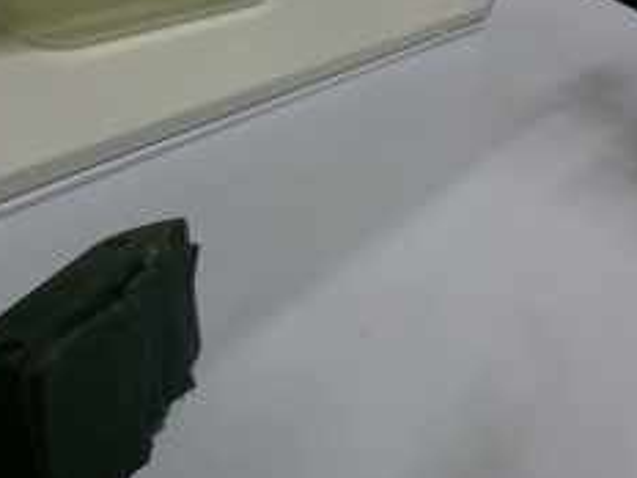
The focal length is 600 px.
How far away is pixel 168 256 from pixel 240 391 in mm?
96

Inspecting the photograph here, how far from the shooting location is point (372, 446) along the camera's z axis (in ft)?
0.55

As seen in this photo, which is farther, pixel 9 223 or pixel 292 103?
pixel 292 103

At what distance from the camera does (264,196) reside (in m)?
0.23

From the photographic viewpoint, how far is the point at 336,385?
0.587 ft

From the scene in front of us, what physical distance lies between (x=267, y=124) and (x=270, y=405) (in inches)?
5.37

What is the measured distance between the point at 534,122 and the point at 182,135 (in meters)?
0.18

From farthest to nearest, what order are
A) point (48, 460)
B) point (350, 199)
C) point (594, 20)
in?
point (594, 20)
point (350, 199)
point (48, 460)

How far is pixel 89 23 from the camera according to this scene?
0.837 ft

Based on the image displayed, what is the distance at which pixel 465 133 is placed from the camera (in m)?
0.29

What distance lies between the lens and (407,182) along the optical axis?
25.4cm

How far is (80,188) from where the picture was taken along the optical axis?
0.22 meters

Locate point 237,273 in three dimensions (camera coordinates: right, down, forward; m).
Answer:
(-0.026, 0.011, 0.205)

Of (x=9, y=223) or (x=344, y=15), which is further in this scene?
(x=344, y=15)

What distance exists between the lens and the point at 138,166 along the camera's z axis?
236 mm

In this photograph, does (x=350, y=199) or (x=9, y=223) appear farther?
(x=350, y=199)

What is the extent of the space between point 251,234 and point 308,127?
0.244 ft

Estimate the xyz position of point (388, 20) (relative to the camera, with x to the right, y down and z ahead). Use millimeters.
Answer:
(40, -123, 332)

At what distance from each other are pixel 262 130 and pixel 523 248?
0.12 metres

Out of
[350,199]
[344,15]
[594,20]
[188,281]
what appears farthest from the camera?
[594,20]

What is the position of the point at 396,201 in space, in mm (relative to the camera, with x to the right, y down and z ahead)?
(33, -15, 244)

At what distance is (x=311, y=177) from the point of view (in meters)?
0.25

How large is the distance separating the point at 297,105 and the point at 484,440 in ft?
0.57
